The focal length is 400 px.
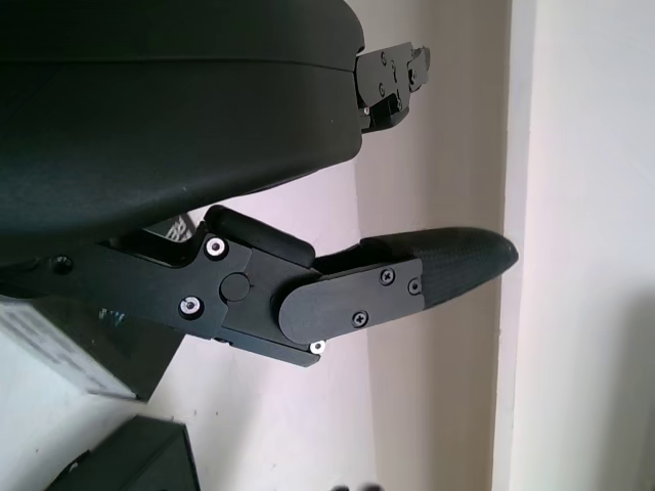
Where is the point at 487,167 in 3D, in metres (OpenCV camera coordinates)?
(0.200, -0.093, 0.498)

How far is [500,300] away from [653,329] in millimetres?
212

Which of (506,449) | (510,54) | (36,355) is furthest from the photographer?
(506,449)

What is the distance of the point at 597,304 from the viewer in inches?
21.65

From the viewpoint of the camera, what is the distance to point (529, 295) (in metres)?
0.57

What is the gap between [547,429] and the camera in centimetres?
63.8

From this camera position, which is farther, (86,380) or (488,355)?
(488,355)

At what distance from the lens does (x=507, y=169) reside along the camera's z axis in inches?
19.11

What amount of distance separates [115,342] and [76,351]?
16mm

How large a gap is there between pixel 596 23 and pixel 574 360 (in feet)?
1.47

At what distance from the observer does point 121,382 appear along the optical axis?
17.6 centimetres

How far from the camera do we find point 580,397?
0.60m

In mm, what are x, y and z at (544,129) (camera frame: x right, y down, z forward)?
(273, -141, 497)

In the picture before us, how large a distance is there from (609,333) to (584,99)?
32.4 cm

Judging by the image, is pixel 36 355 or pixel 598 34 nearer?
pixel 36 355

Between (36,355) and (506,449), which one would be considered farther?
(506,449)

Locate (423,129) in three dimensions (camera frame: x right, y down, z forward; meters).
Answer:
(0.122, -0.143, 0.508)

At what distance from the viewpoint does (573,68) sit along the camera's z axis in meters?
0.47

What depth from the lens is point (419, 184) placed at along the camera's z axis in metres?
0.53

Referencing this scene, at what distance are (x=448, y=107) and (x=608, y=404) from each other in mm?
502

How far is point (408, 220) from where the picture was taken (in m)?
0.56

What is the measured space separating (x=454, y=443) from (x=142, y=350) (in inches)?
24.57

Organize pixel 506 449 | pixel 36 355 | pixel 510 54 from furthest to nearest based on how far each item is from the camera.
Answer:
pixel 506 449 > pixel 510 54 > pixel 36 355
